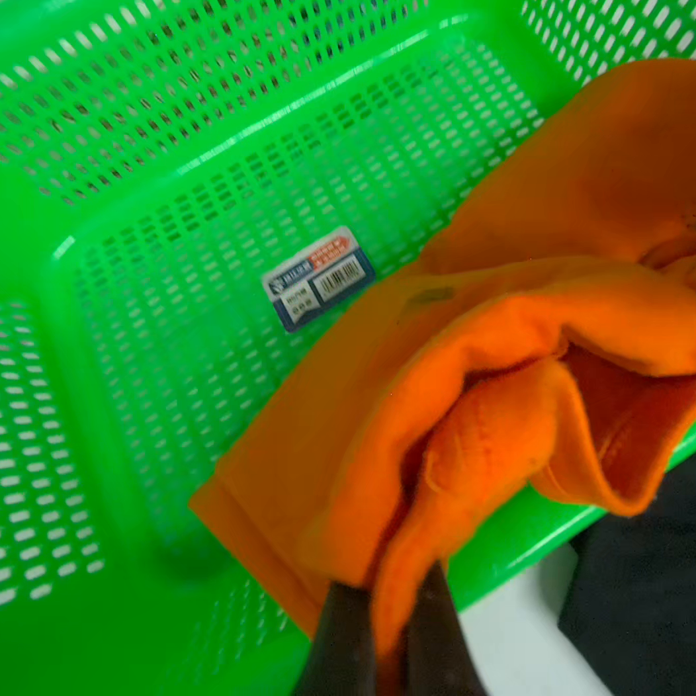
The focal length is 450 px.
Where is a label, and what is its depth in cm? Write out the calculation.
Position in the image: (326, 272)
Edge pixels: (274, 307), (361, 250)
Apparent span = sqrt((361 - 274)**2 + (307 - 250)**2) = 104 px
Real span ~ 5.3 cm
Depth = focal length * real span / apparent span = 450 * 5.3 / 104 = 22.9 cm
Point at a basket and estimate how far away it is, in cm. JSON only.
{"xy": [277, 74], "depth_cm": 24.9}
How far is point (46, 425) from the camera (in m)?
0.209
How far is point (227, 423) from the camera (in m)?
0.219
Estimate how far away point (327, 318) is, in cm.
22.7
